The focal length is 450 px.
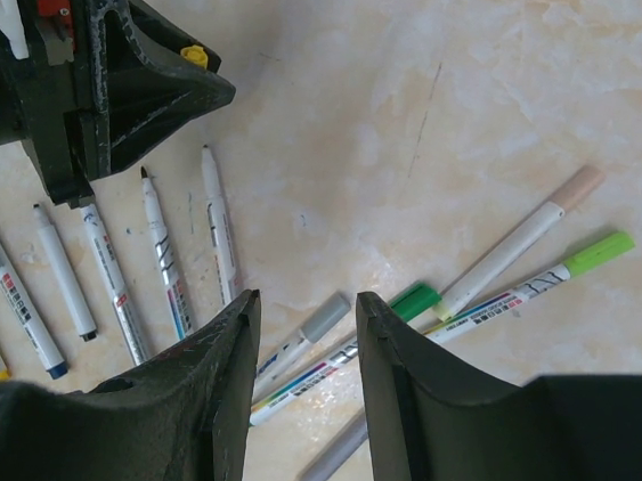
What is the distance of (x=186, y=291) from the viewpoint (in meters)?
0.267

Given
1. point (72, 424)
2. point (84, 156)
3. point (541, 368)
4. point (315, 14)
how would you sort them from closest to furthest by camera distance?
1. point (72, 424)
2. point (84, 156)
3. point (315, 14)
4. point (541, 368)

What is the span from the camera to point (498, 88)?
0.839 ft

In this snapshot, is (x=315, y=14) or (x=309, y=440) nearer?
(x=315, y=14)

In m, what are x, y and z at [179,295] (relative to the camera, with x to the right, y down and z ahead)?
(-0.082, 0.032, 0.259)

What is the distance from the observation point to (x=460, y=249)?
26.5 centimetres

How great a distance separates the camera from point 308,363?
26.2 centimetres

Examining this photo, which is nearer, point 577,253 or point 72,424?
point 72,424

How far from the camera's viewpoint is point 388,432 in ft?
0.288

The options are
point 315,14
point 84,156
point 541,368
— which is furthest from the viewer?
point 541,368

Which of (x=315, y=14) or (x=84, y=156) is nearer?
(x=84, y=156)

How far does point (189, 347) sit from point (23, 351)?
237mm

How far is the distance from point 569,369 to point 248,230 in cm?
21.3

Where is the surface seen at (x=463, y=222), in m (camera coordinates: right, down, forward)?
(0.084, -0.010, 0.263)

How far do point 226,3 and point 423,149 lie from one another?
0.140 metres

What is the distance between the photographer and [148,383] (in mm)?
75

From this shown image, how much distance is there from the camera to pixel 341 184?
261mm

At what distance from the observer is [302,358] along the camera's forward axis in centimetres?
26.0

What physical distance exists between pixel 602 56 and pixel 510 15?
59mm

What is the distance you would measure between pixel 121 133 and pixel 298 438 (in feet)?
0.664

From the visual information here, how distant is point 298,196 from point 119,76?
0.401 feet

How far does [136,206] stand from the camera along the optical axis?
0.859 ft

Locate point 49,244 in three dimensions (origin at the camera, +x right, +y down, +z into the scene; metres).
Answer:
(-0.157, 0.002, 0.256)
